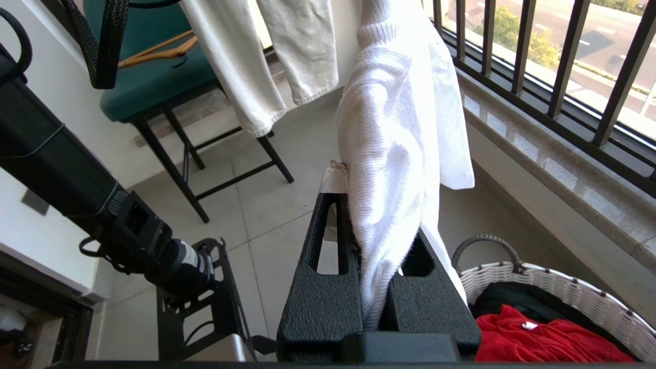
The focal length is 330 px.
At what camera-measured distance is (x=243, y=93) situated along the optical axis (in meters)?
0.920

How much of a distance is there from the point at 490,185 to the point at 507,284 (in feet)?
1.893

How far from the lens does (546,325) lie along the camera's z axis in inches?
21.61

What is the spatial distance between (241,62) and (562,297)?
2.970 ft

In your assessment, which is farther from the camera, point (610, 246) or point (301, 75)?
point (301, 75)

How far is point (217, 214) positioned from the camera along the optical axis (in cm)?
149.8

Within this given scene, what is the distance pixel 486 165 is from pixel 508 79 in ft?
0.926

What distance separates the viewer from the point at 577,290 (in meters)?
0.578

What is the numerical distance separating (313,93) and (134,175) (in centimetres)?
124.2

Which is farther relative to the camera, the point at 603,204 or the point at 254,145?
the point at 254,145

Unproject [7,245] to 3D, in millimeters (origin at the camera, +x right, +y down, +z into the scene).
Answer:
(-1053, 195, 1065)

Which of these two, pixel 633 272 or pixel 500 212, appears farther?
pixel 500 212

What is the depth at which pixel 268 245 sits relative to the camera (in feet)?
4.200

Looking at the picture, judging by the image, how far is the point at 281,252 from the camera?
4.073 feet

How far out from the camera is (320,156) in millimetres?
1548

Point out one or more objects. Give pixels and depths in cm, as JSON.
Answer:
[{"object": "laundry basket", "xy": [563, 290], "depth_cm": 60.4}, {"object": "teal chair", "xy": [154, 77], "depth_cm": 102.5}, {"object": "red garment", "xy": [538, 338], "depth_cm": 52.7}]

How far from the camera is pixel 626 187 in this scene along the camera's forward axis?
28.15 inches

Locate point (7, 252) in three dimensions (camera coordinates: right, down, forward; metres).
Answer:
(-1.065, 0.220, 1.077)
